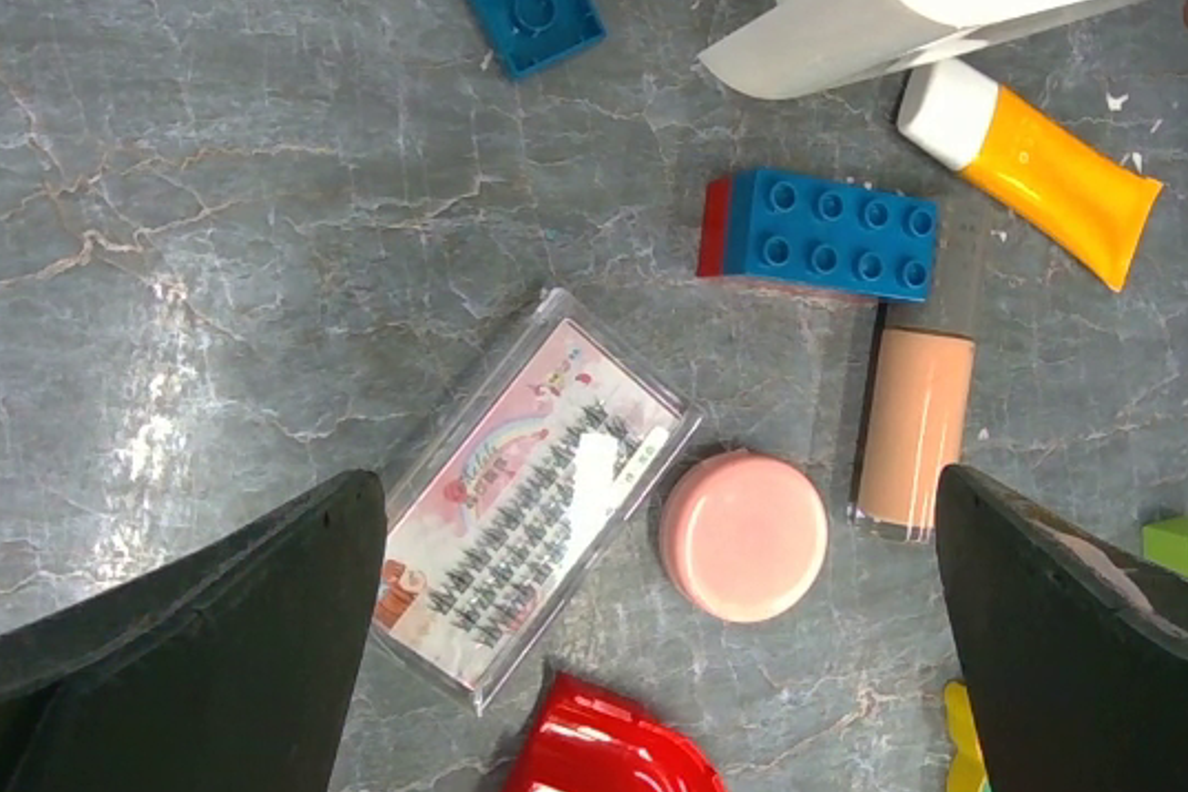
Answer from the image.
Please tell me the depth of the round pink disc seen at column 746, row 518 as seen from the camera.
12.1 inches

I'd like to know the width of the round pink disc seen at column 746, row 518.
2.2 inches

